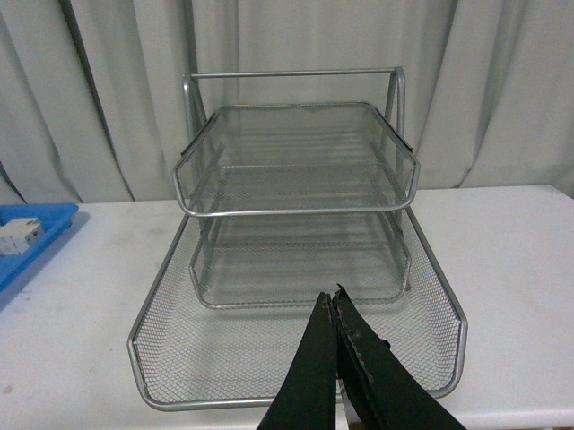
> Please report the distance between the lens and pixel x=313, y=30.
approximately 584 mm
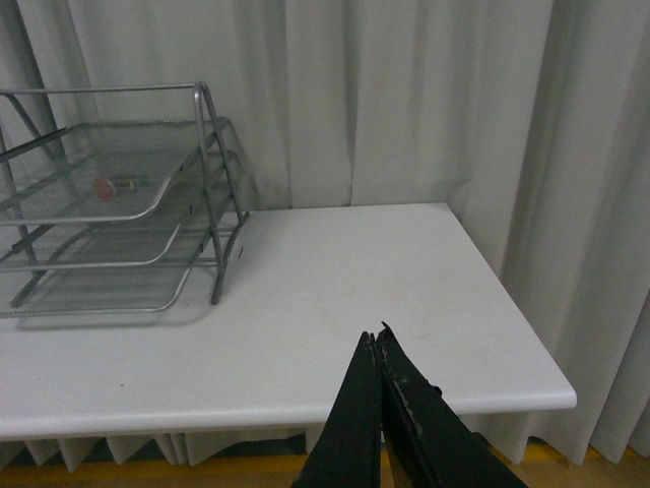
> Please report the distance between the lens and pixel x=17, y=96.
approximately 608 mm
